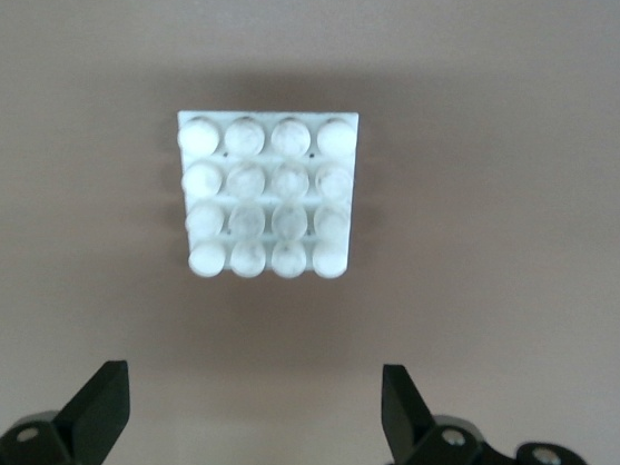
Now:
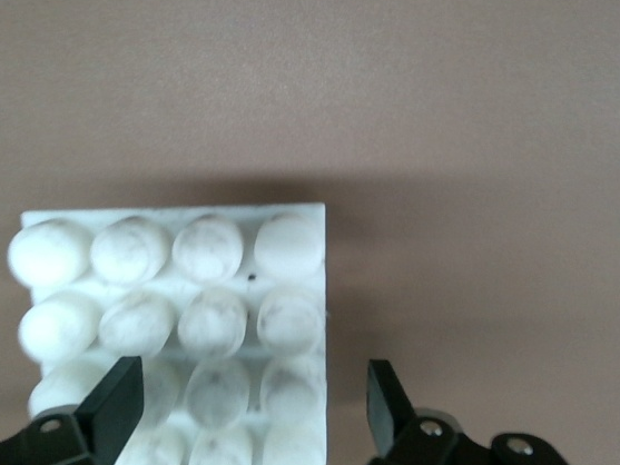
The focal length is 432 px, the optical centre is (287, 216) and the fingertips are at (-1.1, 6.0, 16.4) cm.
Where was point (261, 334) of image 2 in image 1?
[318, 187]
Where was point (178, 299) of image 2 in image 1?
[268, 166]
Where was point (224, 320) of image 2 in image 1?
[298, 178]
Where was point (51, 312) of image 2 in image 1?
[204, 168]
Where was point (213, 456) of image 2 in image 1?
[286, 254]
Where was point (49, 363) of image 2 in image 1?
[198, 199]
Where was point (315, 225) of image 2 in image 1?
[352, 126]
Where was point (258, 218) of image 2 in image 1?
[319, 120]
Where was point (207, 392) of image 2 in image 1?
[285, 218]
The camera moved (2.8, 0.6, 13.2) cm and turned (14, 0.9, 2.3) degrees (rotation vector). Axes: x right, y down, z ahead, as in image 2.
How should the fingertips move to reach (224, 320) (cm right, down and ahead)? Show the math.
Match in image 1: (298, 178)
Lens distortion: small
Corrected for the turn = (298, 178) rotated by (-14, -0.9, -2.3) degrees = (292, 284)
Shift in x = 292 - 224 = 68 px
Pixels from centre = 292 - 287 = 5 px
Depth = (focal length · move right - pixels from centre · move ahead) / shift = (432 · 2.8 - 5 · 13.2) / 68 = (1209.6 - 66) / 68 = 1143.6 / 68 = 16.8 cm
Right of the camera = (x - centre x) · depth / focal length = (224 - 287) · 16.8 / 432 = -2.5 cm
Down from the camera = (y - centre y) · depth / focal length = (320 - 216) · 16.8 / 432 = 4.0 cm
From the fingertips = (right, down, depth) - fingertips = (-2.5, 4.0, 16.8) - (-1.1, 6.0, 16.4) = (-1.4, -2.0, 0.4) cm
Between the fingers? no
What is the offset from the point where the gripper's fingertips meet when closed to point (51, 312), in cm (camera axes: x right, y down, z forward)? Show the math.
Match in image 1: (204, 168)
Lens distortion: small
Corrected for the turn = (204, 168) rotated by (-14, -0.9, -2.3) degrees = (197, 278)
Shift in x = 197 - 51 = 146 px
Pixels from centre = 197 - 287 = -90 px
Depth = (focal length · move right - pixels from centre · move ahead) / shift = (432 · 2.8 - (-90) · 13.2) / 146 = (1209.6 - (-1188)) / 146 = 2397.6 / 146 = 16.4 cm
Right of the camera ≈ -9.1 cm
Down from the camera ≈ 3.7 cm
From the fingertips = (right, down, depth) - fingertips = (-9.1, 3.7, 16.4) - (-1.1, 6.0, 16.4) = (-8.0, -2.3, 0.0) cm
Between the fingers? no
